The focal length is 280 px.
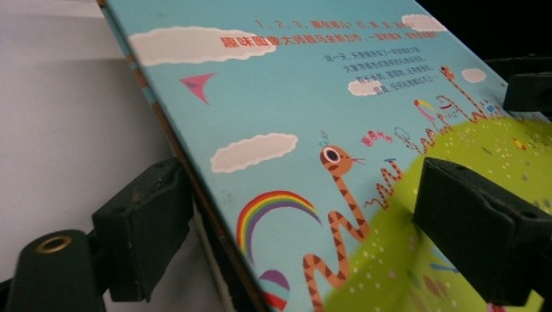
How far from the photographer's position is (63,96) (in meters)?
0.132

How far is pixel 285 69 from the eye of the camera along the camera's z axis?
125 millimetres

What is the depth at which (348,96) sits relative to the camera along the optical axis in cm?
13.2

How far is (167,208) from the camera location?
0.247 feet

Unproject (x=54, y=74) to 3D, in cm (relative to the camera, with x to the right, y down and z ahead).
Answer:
(-10.7, -3.9, 13.6)

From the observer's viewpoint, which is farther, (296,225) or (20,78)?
(20,78)

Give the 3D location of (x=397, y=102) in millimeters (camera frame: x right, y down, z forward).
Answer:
(66, -28, 150)

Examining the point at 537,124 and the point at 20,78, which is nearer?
the point at 20,78

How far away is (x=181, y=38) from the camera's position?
10.6 cm

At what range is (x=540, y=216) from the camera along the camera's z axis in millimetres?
61

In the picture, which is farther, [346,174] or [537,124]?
[537,124]

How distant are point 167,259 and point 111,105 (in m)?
0.105

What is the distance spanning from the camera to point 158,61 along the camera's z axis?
95 mm

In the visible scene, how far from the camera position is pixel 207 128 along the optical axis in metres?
0.089

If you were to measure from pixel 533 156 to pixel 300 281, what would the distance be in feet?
0.614

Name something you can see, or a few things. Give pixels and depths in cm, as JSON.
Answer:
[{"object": "cover", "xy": [292, 98], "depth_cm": 11.2}]

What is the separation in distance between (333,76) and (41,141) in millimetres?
132

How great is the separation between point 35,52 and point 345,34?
6.51 inches
